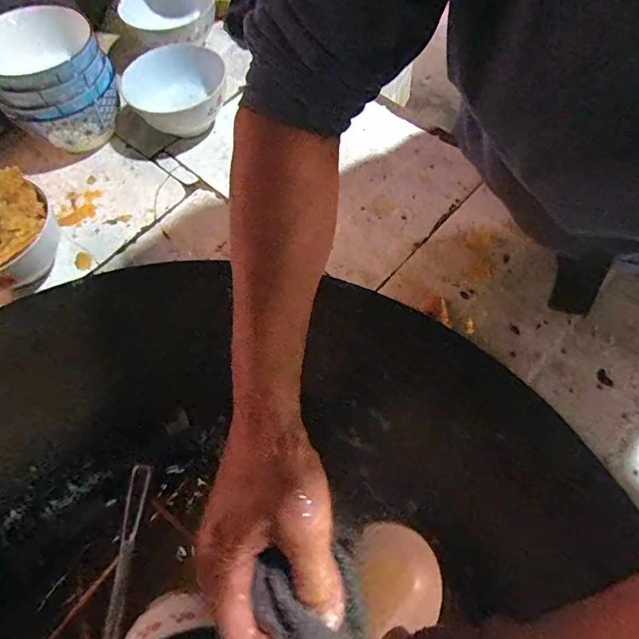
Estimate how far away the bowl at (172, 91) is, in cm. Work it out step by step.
Edge pixels: (120, 90), (225, 90)
Real span ≈ 13.0 cm
Apparent span = 225 - 120 = 105 px
Focal length ≈ 450 px
Depth = focal length × real span / apparent span = 450 × 13.0 / 105 = 55.7 cm
